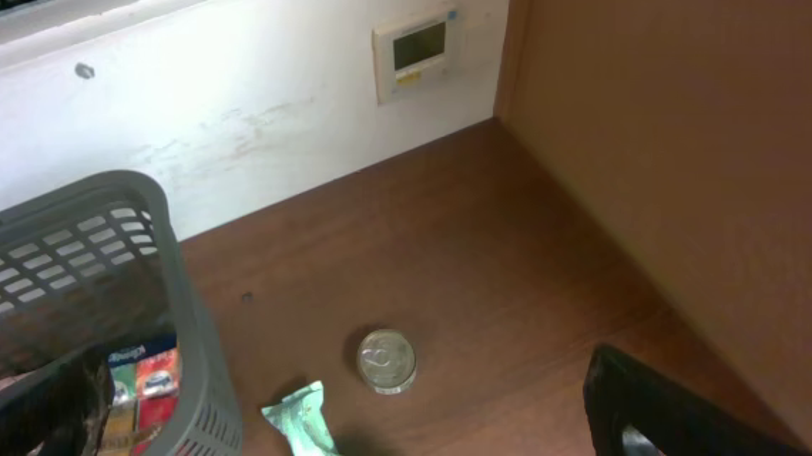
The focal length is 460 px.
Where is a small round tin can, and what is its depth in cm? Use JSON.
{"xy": [386, 355], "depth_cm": 58.4}
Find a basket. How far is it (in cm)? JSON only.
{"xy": [60, 280], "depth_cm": 53.5}
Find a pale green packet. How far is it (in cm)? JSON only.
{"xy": [297, 419], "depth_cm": 53.2}
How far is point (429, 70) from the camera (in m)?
0.707
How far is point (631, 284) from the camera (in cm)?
64.0
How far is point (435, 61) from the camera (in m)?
0.698
